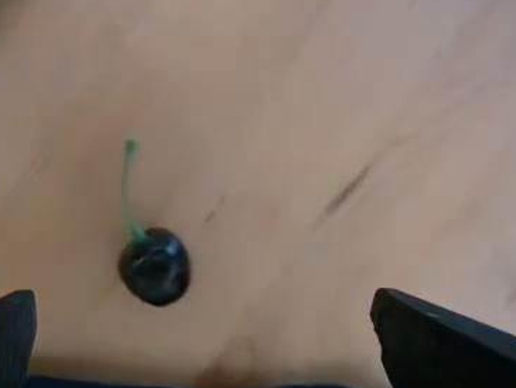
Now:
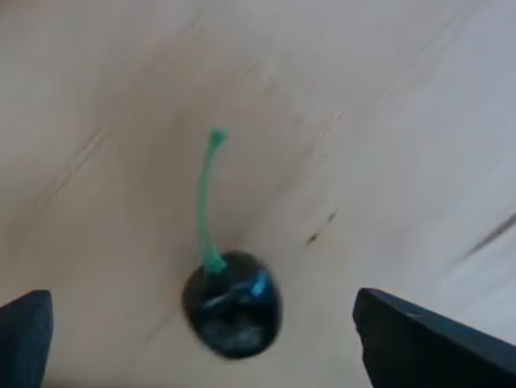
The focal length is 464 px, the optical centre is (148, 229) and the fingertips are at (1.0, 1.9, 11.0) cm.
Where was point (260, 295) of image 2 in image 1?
[174, 254]
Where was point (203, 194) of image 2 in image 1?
[125, 187]
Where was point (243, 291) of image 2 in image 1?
[160, 251]
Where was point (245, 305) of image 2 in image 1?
[162, 261]
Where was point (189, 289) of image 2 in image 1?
[122, 260]
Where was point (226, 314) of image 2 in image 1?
[150, 270]
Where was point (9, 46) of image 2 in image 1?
out of view
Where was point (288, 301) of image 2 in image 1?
[197, 260]
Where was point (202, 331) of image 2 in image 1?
[135, 288]
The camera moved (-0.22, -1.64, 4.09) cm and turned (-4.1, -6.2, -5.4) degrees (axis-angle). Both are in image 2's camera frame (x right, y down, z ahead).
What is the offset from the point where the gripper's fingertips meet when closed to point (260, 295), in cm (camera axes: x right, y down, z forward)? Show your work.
In image 1: (174, 254)
Lens distortion: small
Without the rotation = (174, 254) rotated by (4.1, 6.2, 5.4) degrees = (224, 226)
Disparity in y = 226 - 295 = -69 px
Pixels from centre = 226 - 229 = -3 px
Depth = (focal length * move down - pixels from centre * move ahead) / disparity = (464 * (-1.64) - (-3) * 4.09) / (-69) = (-760.96 - (-12.27)) / (-69) = -748.69 / (-69) = 10.9 cm
Right of the camera = (x - centre x) * depth / focal length = (260 - 148) * 10.9 / 464 = 2.6 cm
Down from the camera = (y - centre y) * depth / focal length = (295 - 229) * 10.9 / 464 = 1.6 cm
From the fingertips = (right, down, depth) - fingertips = (2.6, 1.6, 10.9) - (1.0, 1.9, 11.0) = (1.6, -0.3, -0.1) cm
If I closed now, would that point be between the fingertips? yes
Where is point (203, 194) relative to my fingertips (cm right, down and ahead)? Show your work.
In image 1: (125, 187)
Lens distortion: small
Without the rotation = (125, 187) rotated by (4.1, 6.2, 5.4) degrees = (181, 154)
Disparity in y = 154 - 194 = -40 px
Pixels from centre = 154 - 229 = -75 px
Depth = (focal length * move down - pixels from centre * move ahead) / disparity = (464 * (-1.64) - (-75) * 4.09) / (-40) = (-760.96 - (-306.75)) / (-40) = -454.21 / (-40) = 11.4 cm
Right of the camera = (x - centre x) * depth / focal length = (203 - 148) * 11.4 / 464 = 1.4 cm
Down from the camera = (y - centre y) * depth / focal length = (194 - 229) * 11.4 / 464 = -0.9 cm
From the fingertips = (right, down, depth) - fingertips = (1.4, -0.9, 11.4) - (1.0, 1.9, 11.0) = (0.4, -2.8, 0.4) cm
If I closed now, would that point be between the fingertips? no
